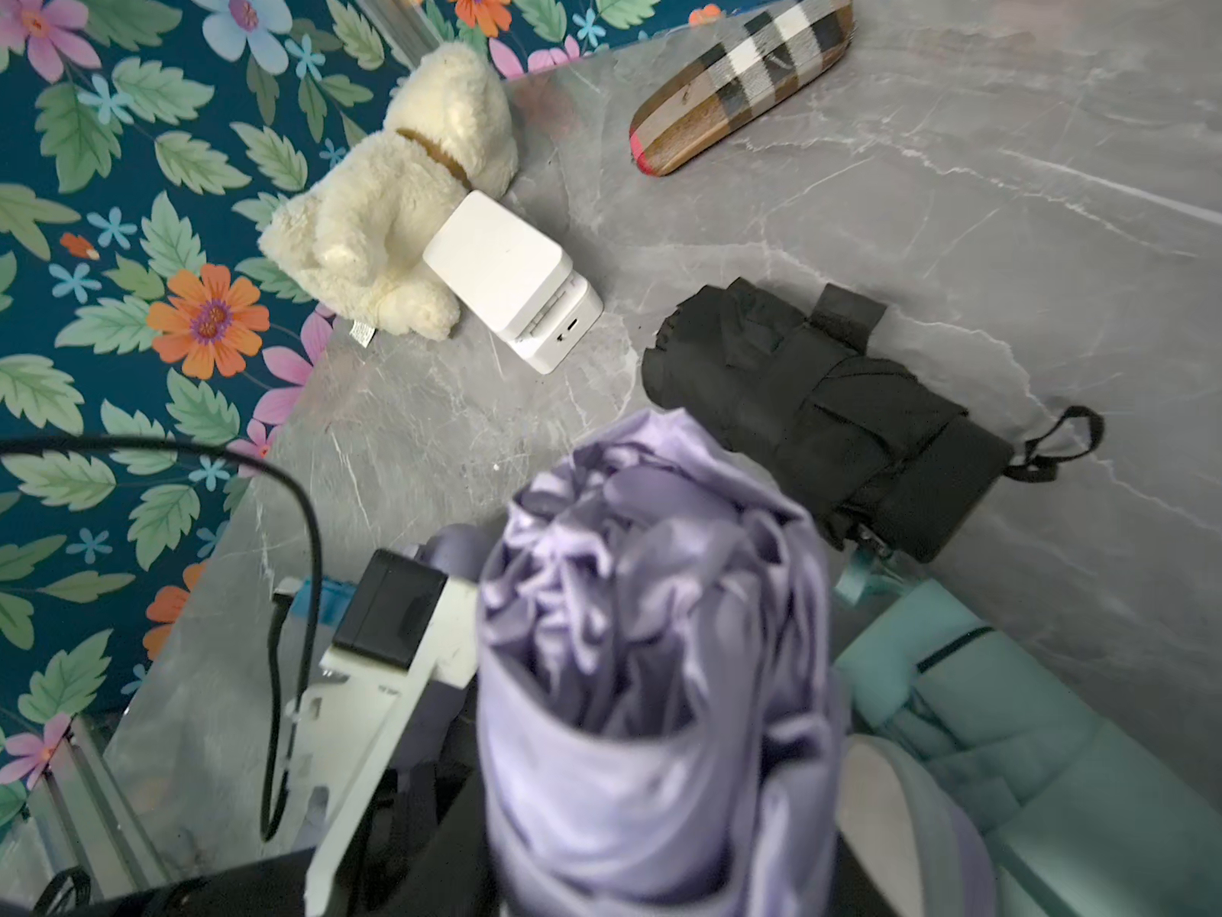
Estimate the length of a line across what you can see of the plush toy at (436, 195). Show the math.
Actual size: about 21.1 cm
Edges: (330, 307), (510, 119)
Apparent size = sqrt((510 - 330)^2 + (307 - 119)^2) = 260 px
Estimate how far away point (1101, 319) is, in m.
0.220
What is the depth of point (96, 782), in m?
0.417
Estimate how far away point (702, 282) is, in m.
0.329
